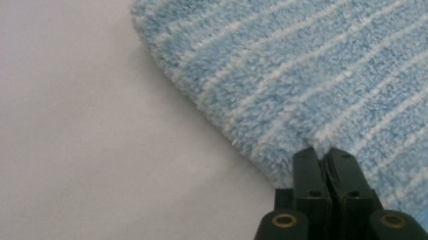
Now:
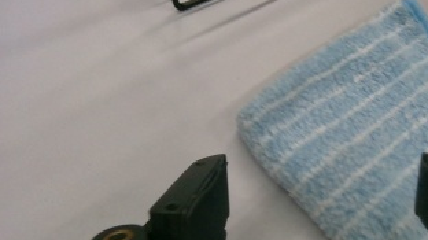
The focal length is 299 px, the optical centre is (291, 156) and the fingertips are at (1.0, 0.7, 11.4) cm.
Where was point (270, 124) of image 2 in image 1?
[169, 20]
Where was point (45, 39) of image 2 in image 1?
out of view
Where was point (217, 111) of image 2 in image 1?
[120, 16]
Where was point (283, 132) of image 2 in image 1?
[185, 30]
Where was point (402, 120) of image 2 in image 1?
[339, 20]
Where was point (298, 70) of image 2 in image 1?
out of view
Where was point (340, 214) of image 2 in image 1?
[253, 126]
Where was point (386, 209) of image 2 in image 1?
[303, 116]
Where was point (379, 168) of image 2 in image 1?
[302, 66]
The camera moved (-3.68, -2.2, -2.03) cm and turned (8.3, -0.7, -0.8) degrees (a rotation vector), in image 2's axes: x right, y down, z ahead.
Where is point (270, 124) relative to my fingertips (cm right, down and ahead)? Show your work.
Match in image 1: (169, 20)
Lens distortion: small
Without the rotation = (169, 20) rotated by (-8.3, 0.7, 0.8) degrees = (181, 68)
Parallax in x = 181 - 270 = -89 px
Pixels from centre = 181 - 291 = -110 px
Depth = (focal length · move right - pixels from centre · move ahead) / parallax = (299 · (-3.68) - (-110) · (-2.03)) / (-89) = (-1100.32 - 223.3) / (-89) = -1323.62 / (-89) = 14.9 cm
Right of the camera = (x - centre x) · depth / focal length = (270 - 291) · 14.9 / 299 = -1.0 cm
Down from the camera = (y - centre y) · depth / focal length = (124 - 156) · 14.9 / 299 = -1.6 cm
Offset = (right, down, depth) - fingertips = (-1.0, -1.6, 14.9) - (1.0, 0.7, 11.4) = (-2.0, -2.3, 3.5) cm
Is that point where the fingertips would close? no
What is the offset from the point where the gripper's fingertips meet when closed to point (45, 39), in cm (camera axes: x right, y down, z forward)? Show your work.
Match in image 1: out of view, so can't triangulate
Estimated depth ≈ 17.6 cm
Right of the camera ≈ -14.6 cm
Down from the camera ≈ -7.0 cm
Offset = (right, down, depth) - fingertips = (-14.6, -7.0, 17.6) - (1.0, 0.7, 11.4) = (-15.6, -7.7, 6.2) cm
Is that point where the fingertips would close? no
